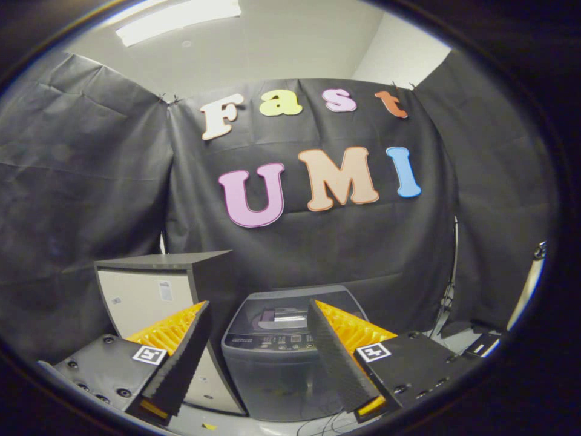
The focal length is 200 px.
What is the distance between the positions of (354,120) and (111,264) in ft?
3.897

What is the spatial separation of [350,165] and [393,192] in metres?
0.243

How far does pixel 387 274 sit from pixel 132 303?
0.947 metres

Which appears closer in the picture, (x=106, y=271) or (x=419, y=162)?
(x=106, y=271)

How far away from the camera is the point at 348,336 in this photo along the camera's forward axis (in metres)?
0.089

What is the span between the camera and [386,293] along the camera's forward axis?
2.556ft

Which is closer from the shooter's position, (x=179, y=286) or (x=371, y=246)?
(x=179, y=286)

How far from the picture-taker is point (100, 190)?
1.525ft

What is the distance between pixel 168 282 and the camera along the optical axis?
0.330m

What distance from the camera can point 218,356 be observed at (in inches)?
13.43

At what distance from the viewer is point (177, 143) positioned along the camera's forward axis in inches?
33.31

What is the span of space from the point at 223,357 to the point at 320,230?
640 mm

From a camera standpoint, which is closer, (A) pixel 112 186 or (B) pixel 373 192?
(A) pixel 112 186

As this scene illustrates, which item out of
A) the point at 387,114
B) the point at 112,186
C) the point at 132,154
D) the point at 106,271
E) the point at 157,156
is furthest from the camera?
the point at 387,114

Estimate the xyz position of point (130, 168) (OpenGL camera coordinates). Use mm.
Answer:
(-671, 258, -618)

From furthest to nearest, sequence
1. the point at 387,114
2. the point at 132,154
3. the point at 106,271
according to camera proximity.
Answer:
the point at 387,114, the point at 132,154, the point at 106,271

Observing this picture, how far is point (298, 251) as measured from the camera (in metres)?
0.826

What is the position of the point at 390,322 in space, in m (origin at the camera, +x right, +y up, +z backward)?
(0.523, -0.578, -0.766)

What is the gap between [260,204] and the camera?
2.759 feet

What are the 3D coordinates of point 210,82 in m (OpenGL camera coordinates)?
(-0.510, 1.121, -0.989)

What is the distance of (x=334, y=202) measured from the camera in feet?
2.689

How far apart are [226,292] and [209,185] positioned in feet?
1.950

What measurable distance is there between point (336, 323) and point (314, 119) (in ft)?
3.304
